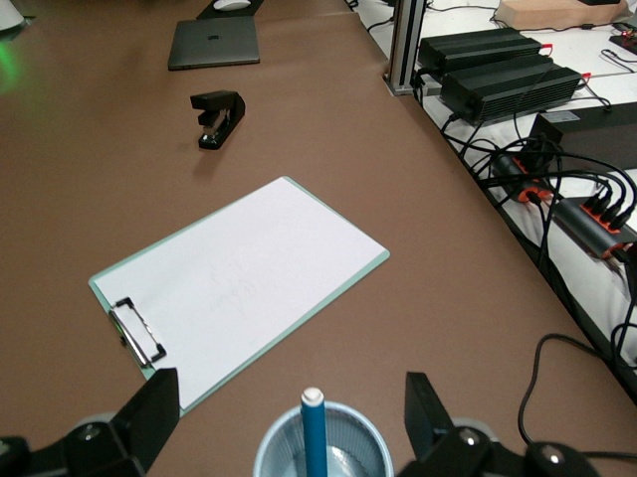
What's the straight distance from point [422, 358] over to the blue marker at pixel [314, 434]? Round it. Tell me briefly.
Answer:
Somewhere around 18 cm.
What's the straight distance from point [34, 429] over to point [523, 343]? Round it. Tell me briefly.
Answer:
Somewhere around 49 cm.
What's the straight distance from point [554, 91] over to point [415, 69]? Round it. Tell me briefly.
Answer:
Somewhere around 30 cm.
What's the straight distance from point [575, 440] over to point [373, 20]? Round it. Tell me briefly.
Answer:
Somewhere around 114 cm.
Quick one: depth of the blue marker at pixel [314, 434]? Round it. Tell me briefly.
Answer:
Maybe 26 cm.
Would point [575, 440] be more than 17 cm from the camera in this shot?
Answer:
Yes
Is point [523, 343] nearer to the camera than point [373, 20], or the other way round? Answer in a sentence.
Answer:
Point [523, 343] is closer to the camera.
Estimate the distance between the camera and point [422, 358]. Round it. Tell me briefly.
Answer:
Looks like 40 cm.
